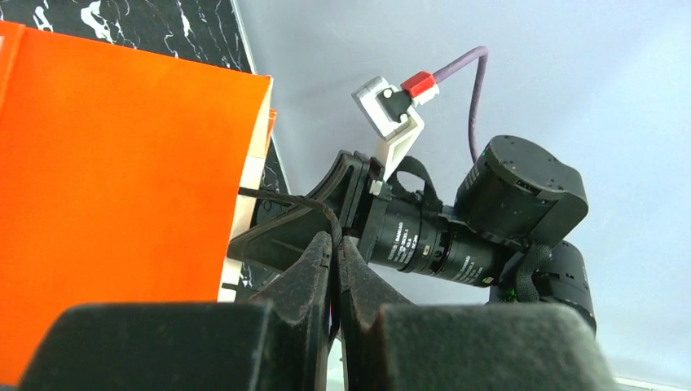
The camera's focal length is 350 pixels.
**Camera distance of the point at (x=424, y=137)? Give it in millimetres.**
571mm from the camera.

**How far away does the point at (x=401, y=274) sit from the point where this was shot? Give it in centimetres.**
Estimated at 74.4cm.

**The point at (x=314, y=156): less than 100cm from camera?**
Yep

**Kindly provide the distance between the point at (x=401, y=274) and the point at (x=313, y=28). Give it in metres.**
0.499m

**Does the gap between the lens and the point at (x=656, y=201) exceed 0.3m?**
Yep

